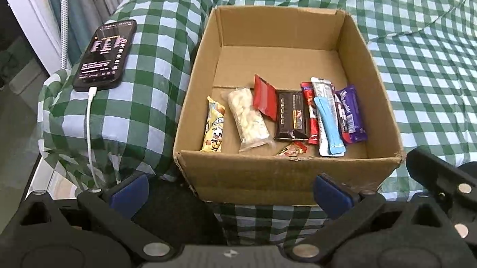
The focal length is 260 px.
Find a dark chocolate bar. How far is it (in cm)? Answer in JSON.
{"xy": [291, 119], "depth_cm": 41.1}
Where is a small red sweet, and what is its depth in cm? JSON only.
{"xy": [293, 149], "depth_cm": 38.6}
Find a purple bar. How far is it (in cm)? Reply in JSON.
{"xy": [351, 114], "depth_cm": 39.9}
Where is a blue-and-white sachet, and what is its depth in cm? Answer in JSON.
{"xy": [329, 125], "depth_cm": 38.9}
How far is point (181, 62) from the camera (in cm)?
42.9
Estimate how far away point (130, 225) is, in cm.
7.0
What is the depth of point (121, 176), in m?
0.34
